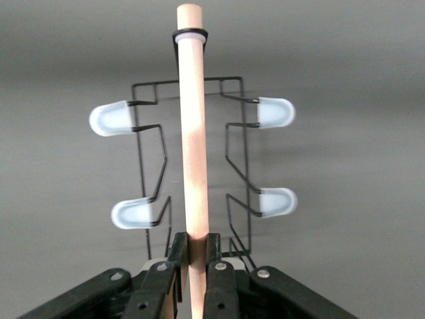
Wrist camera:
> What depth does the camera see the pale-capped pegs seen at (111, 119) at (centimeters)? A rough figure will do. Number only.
16
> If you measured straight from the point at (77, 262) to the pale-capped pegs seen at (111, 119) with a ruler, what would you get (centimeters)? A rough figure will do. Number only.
37
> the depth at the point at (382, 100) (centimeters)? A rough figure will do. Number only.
41
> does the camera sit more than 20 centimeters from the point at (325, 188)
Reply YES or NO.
YES
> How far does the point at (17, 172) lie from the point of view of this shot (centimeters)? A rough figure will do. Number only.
40
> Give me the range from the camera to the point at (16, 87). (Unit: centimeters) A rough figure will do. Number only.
38
